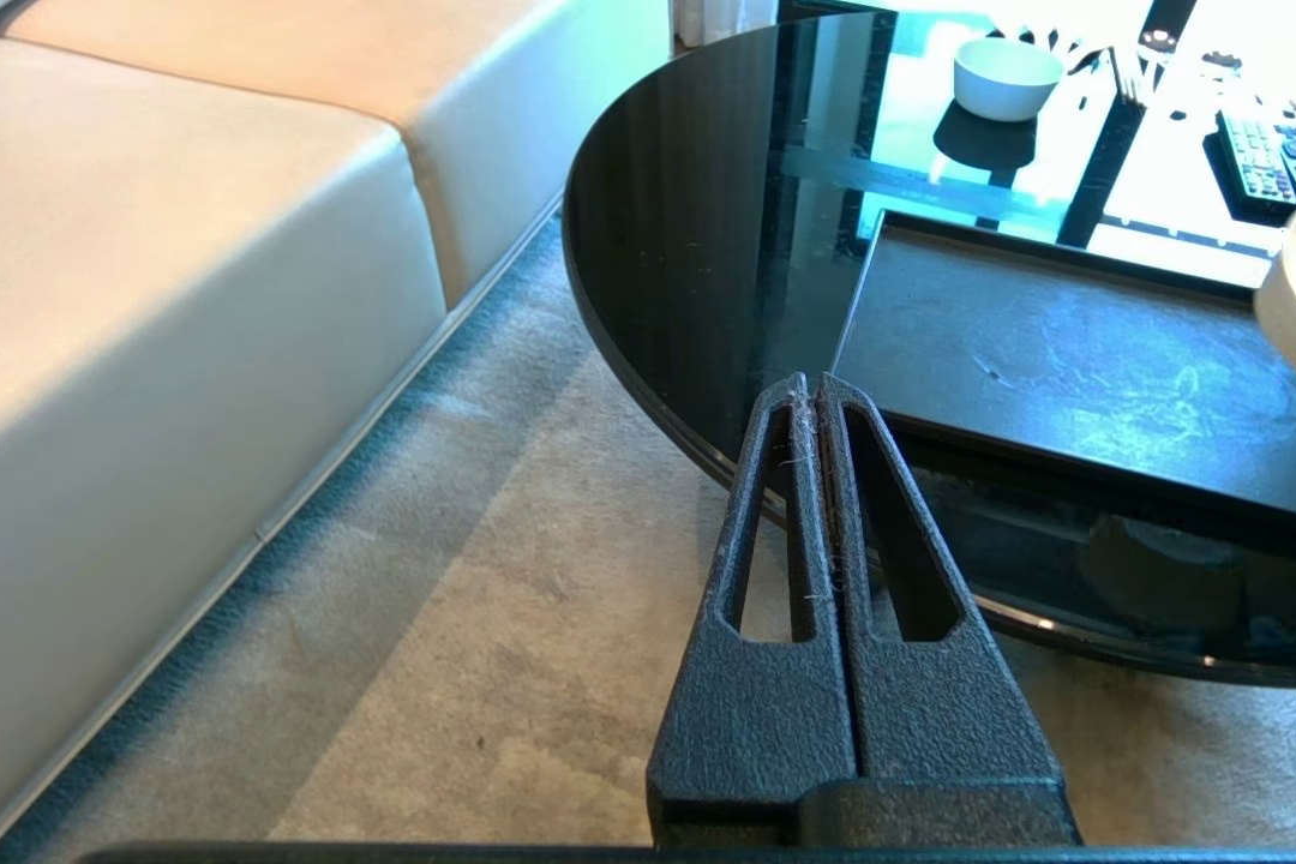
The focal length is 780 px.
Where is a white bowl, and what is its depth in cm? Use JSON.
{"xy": [1008, 73], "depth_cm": 87.0}
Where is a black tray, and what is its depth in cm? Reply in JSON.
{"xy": [1083, 364], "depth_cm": 56.1}
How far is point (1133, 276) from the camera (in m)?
0.635
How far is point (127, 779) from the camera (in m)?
0.756
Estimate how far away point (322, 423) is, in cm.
82.6
